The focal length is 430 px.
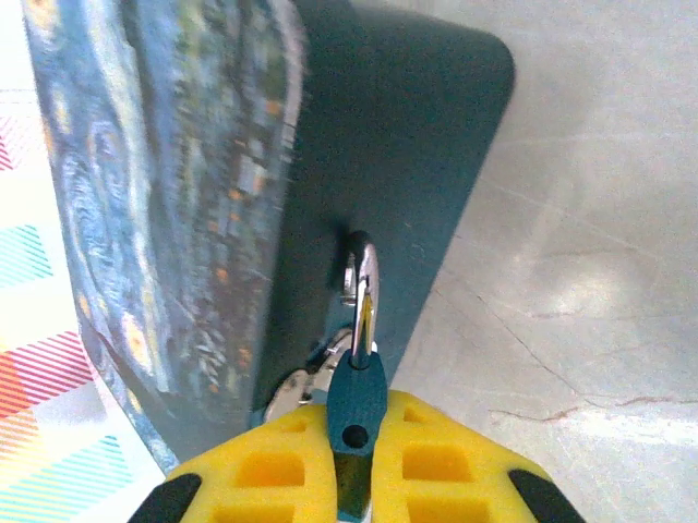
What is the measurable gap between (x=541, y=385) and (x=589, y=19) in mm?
97

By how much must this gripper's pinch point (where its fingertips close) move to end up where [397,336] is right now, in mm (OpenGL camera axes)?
(17, 10, -54)

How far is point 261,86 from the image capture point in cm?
6.3

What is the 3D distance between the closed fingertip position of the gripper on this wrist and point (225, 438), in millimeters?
43

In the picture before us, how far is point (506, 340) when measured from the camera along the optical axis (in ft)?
0.433

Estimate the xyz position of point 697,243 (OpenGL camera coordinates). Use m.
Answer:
(0.077, 0.004, -0.093)

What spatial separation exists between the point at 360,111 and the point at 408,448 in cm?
5.6

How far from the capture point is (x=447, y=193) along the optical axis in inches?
4.46

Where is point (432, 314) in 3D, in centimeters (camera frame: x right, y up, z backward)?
(3.1, -1.8, -14.9)

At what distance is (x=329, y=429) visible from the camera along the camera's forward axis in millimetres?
75

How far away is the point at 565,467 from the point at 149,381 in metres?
0.137

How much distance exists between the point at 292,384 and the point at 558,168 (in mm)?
85

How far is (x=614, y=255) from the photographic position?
0.104 metres

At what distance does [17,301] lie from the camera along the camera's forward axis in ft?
2.059

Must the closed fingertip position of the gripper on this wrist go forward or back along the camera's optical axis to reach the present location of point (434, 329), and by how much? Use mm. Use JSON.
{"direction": "forward", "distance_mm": 57}

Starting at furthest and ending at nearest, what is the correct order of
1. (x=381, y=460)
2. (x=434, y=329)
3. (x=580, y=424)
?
(x=434, y=329)
(x=580, y=424)
(x=381, y=460)

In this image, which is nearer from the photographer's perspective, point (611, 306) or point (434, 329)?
point (611, 306)

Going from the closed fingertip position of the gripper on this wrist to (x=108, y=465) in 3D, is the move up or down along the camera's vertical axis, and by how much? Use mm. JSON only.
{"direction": "down", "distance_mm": 281}

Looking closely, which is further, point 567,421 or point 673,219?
point 567,421

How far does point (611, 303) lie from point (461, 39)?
74mm

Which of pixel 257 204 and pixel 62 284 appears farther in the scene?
pixel 62 284

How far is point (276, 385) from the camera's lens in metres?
0.098

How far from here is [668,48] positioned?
0.286ft

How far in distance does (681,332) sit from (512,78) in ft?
0.241

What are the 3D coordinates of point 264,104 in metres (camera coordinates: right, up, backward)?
(-0.012, 0.024, -0.064)

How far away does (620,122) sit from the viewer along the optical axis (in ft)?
0.315

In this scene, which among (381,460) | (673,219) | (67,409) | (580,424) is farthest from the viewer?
(67,409)
